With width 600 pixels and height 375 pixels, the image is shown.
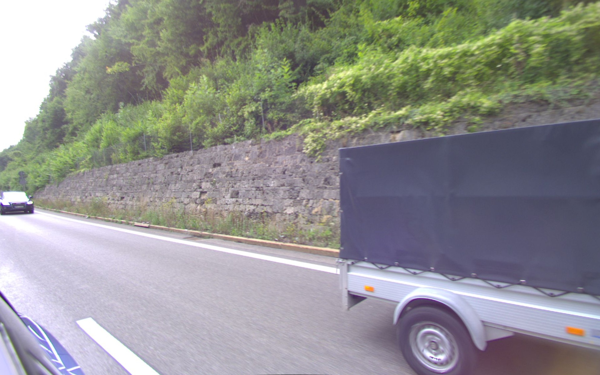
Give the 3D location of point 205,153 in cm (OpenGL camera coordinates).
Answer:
(-380, 133, -1313)

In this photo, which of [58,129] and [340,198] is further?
[58,129]

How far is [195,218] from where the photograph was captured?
11.5 metres

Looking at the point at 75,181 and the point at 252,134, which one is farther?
the point at 75,181

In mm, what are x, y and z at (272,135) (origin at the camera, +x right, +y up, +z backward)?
(-789, 1670, -10563)

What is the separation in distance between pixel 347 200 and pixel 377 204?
0.33 meters

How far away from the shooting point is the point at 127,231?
12.1 metres

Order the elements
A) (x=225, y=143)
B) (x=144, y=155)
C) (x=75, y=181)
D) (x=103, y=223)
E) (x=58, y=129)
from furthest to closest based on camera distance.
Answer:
(x=58, y=129)
(x=75, y=181)
(x=144, y=155)
(x=103, y=223)
(x=225, y=143)

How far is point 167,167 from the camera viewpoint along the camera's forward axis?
15191mm

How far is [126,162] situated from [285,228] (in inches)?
619

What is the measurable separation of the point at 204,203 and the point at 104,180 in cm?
1322

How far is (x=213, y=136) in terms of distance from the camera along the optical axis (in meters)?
13.5

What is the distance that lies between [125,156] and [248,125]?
13148mm

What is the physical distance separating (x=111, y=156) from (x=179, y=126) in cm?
1259

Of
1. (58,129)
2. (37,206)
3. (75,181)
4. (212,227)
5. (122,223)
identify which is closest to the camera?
(212,227)

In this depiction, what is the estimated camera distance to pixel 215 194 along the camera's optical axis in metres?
11.9

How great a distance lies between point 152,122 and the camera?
694 inches

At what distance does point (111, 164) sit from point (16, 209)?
8.01 meters

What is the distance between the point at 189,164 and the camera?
45.6 feet

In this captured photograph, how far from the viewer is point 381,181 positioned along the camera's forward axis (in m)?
2.79

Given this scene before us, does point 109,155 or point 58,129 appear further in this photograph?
point 58,129

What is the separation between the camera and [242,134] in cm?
1259

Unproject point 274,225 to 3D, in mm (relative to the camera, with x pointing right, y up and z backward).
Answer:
(-636, -1140, -9335)
